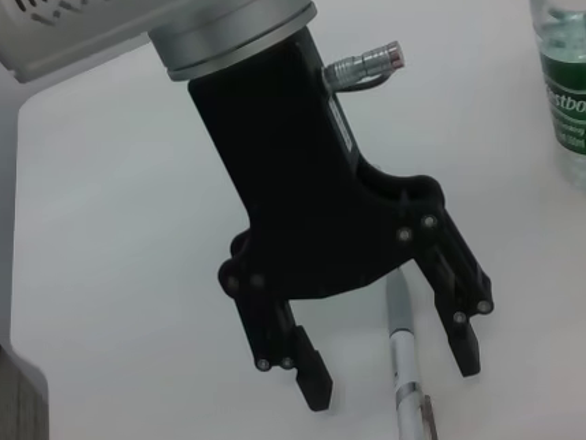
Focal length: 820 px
The pen at (410, 406) sits 35 cm from the camera.
The spot at pixel (429, 257) sits 31 cm from the camera.
The z-distance from the camera to the spot at pixel (374, 108) is 57 cm.
The image puts the spot at pixel (417, 375) at a depth of 37 cm.
The distance from the camera to the spot at pixel (374, 425) comes out to 36 cm.
The spot at pixel (373, 373) sits 38 cm from the camera.
Comparing how far the spot at pixel (500, 66) and the spot at pixel (557, 362) are from the camera, the nearer is the spot at pixel (557, 362).
The 3D distance between the spot at pixel (374, 108) and the spot at pixel (557, 362) comes to 26 cm.
